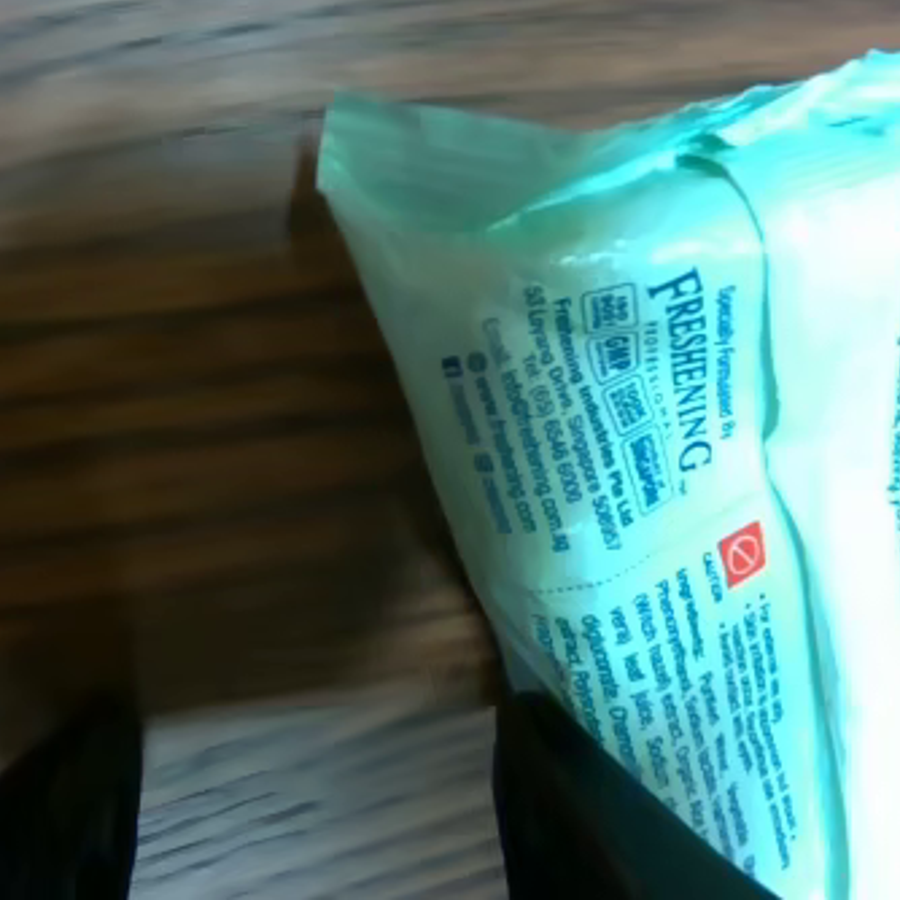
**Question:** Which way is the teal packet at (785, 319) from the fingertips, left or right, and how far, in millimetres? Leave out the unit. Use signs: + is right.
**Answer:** 47

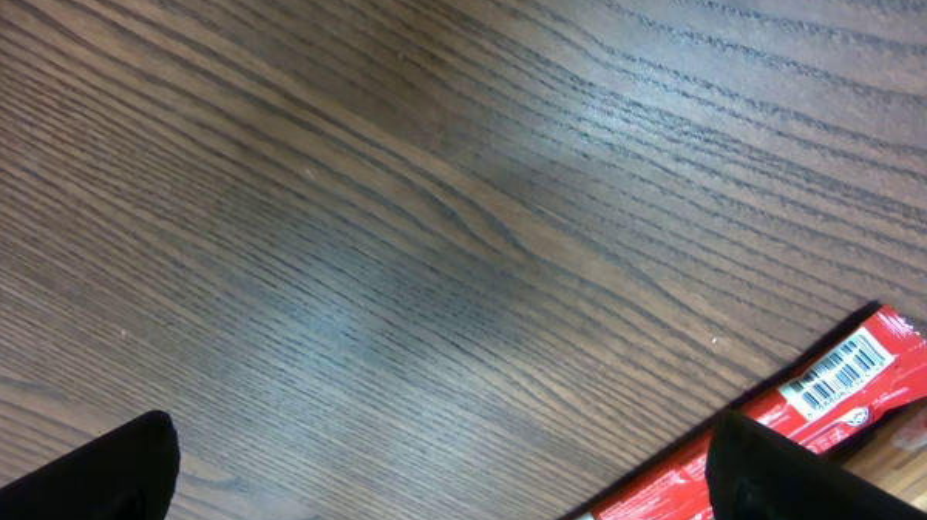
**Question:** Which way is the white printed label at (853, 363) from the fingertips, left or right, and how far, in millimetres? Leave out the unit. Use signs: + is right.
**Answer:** 139

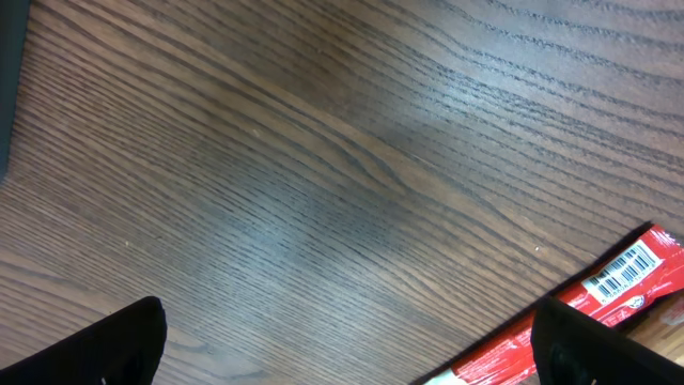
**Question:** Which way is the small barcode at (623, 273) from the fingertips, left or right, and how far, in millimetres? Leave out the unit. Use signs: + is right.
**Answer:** 135

